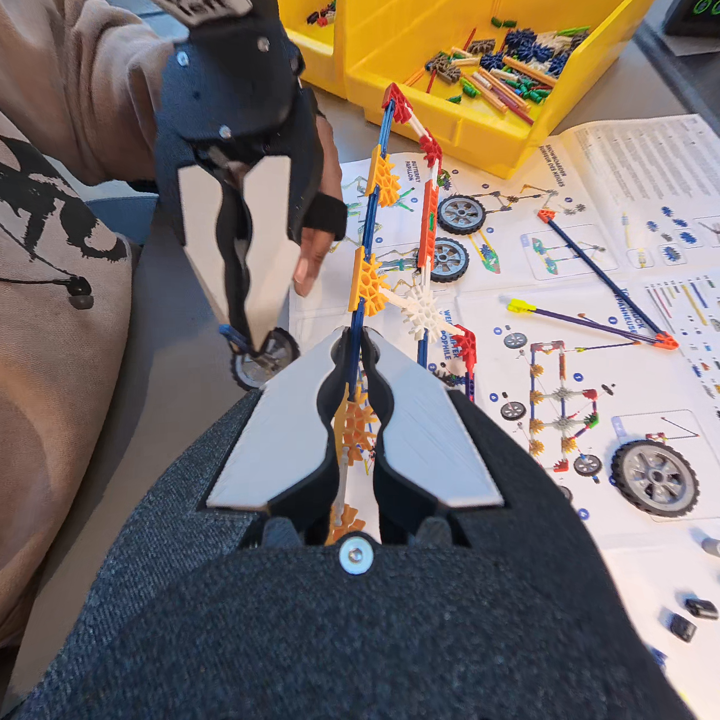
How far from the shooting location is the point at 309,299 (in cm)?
26.8

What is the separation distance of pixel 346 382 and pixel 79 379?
19.0 cm

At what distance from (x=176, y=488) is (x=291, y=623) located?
0.039 meters

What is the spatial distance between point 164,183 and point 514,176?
1.017 feet

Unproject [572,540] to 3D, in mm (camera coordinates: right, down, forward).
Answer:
(41, 34, 58)

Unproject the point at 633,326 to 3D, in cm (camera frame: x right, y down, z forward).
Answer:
(21.1, -2.6, 23.3)

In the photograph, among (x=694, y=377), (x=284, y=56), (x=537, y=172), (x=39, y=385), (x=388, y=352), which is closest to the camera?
(x=388, y=352)

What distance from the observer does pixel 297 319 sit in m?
0.261

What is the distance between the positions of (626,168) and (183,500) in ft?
1.416

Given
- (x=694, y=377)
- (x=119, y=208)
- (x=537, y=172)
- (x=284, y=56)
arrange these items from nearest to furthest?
(x=284, y=56), (x=694, y=377), (x=537, y=172), (x=119, y=208)

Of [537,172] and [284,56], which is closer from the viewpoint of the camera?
[284,56]

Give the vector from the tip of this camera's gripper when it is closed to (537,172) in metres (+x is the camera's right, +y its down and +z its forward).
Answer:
(0.179, -0.174, 0.151)

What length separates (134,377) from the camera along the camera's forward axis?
0.825 ft

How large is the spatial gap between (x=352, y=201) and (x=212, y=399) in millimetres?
231

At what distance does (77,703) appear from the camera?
0.123ft

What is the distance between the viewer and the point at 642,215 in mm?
271

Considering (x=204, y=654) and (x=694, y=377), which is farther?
(x=694, y=377)

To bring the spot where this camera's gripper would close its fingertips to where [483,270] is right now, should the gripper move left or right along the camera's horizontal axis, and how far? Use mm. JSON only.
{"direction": "right", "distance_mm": 108}

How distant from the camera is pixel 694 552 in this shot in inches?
6.95

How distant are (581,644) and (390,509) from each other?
4.1 cm

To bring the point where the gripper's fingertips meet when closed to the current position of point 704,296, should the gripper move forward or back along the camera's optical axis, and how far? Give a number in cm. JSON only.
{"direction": "forward", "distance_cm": 8.5}

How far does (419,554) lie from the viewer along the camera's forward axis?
52 mm

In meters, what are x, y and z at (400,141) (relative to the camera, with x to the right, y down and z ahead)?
(0.046, -0.245, 0.340)

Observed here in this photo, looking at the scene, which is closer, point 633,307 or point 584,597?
point 584,597

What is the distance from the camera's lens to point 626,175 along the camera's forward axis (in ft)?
0.951

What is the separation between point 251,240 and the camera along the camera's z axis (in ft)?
0.523

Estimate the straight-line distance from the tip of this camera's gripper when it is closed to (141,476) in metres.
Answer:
0.199
